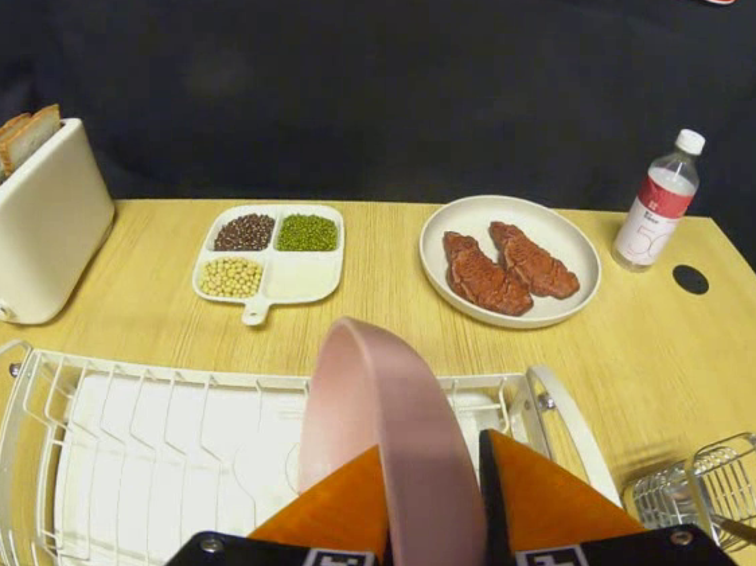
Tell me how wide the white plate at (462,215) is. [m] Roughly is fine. 0.19 m
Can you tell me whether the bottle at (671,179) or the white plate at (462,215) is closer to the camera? the bottle
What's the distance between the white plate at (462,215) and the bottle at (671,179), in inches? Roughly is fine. 10 in
